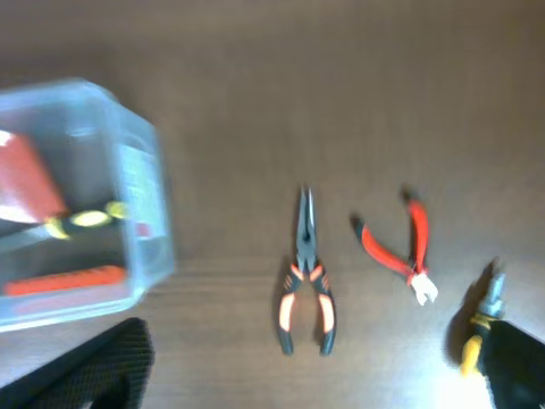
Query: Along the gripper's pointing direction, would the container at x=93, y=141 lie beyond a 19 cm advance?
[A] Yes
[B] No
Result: A
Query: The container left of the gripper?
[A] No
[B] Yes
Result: B
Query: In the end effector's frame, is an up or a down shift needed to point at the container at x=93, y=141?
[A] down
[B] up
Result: A
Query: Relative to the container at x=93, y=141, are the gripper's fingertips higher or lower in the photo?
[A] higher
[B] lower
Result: B
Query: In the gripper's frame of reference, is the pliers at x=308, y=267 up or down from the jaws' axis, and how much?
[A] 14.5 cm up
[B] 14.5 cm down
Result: B
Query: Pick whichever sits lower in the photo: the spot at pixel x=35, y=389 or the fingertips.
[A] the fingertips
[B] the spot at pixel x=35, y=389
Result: B
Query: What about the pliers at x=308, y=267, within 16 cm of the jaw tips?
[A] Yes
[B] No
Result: B
